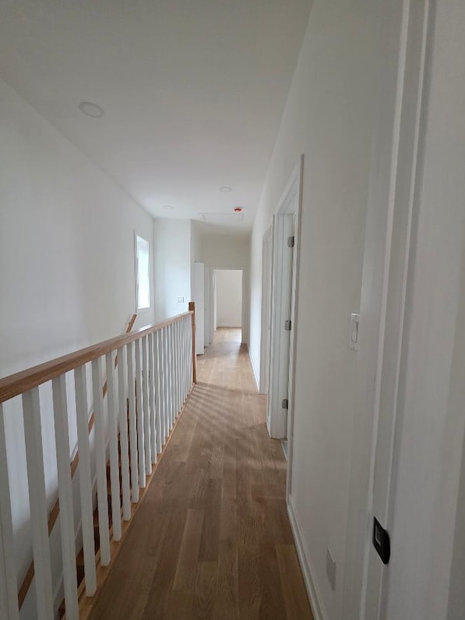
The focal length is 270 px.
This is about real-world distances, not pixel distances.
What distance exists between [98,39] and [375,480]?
88.7 inches

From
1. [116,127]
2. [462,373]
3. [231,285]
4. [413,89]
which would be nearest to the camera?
[462,373]

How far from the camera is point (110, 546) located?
1358 millimetres

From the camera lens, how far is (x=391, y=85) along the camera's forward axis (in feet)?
1.40

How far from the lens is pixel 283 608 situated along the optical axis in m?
1.10

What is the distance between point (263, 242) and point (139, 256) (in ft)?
8.18

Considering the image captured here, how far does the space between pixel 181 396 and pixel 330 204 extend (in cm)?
252

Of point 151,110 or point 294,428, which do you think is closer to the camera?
point 294,428

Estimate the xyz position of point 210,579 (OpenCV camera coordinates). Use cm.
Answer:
(-10, 122, 121)

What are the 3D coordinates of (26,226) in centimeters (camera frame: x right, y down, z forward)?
(-152, -61, 204)

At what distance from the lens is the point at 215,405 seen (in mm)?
3139

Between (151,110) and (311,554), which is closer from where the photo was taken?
(311,554)

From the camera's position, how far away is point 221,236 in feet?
21.7

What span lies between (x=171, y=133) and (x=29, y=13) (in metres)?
1.13

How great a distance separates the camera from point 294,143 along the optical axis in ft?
5.54

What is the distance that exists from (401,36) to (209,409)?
3043 millimetres

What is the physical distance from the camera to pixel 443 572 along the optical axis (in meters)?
0.32

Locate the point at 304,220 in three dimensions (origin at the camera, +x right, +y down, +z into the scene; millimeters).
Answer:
(368, -457, 1428)

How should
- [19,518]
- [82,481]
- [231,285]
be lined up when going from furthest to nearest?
1. [231,285]
2. [19,518]
3. [82,481]

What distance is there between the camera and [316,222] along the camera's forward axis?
1.23 meters

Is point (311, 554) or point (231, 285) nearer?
point (311, 554)

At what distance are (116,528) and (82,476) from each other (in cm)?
50

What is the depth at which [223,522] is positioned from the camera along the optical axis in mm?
1511
